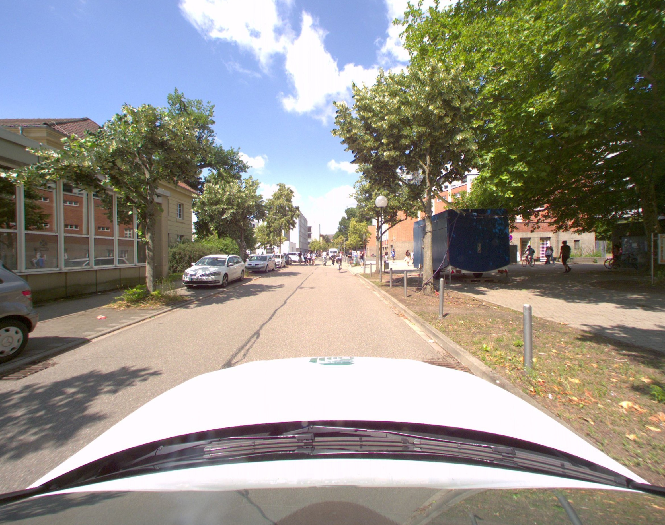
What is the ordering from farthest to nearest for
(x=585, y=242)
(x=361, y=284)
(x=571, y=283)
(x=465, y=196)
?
(x=585, y=242), (x=465, y=196), (x=361, y=284), (x=571, y=283)

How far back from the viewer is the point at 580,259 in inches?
1062

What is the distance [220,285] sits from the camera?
42.8 feet

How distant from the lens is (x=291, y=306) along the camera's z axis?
315 inches

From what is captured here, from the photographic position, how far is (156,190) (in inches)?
334

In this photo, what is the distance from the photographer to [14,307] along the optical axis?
406 cm

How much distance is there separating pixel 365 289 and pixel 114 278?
34.2 ft

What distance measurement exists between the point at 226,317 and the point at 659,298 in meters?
10.6

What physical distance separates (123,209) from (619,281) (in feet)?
70.5

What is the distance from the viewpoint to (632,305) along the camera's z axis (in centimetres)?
624

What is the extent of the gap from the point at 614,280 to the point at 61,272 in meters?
19.2

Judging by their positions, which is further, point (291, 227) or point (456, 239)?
point (291, 227)

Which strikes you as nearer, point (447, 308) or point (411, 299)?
point (447, 308)

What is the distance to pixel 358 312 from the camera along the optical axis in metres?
7.24

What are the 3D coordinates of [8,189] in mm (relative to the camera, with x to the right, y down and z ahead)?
(-10248, -2285, 8458)

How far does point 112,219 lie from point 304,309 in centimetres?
985

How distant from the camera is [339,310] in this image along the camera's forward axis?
7.45 m

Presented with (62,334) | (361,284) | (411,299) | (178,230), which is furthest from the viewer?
(178,230)

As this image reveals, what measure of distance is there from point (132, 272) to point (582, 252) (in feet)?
122

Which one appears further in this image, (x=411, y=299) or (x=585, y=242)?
(x=585, y=242)

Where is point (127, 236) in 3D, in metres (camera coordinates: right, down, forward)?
(-10.63, -1.32, 14.07)

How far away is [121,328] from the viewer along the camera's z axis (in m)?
6.02

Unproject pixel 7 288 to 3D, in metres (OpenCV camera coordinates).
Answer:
(-4.88, 0.39, 4.07)
